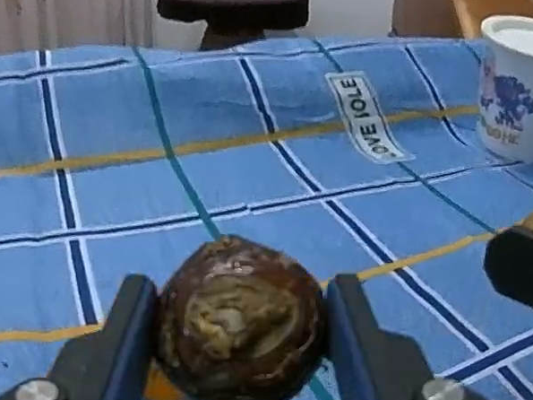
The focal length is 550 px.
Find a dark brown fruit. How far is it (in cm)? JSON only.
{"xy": [244, 313], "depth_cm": 10.4}
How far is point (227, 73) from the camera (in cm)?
41.3
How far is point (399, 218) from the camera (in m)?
0.320
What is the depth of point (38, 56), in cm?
40.2
